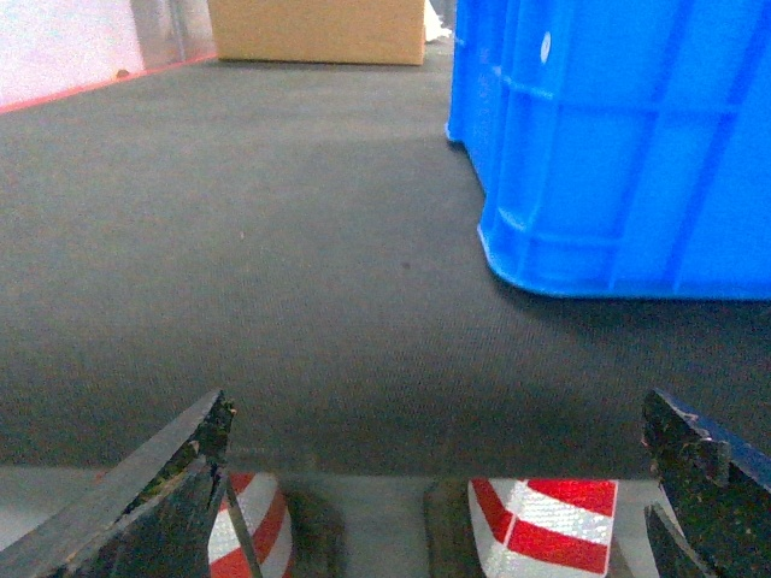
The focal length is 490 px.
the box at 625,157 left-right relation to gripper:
right
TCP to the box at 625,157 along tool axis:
12 centimetres
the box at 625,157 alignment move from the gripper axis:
right by 8 centimetres, up by 2 centimetres
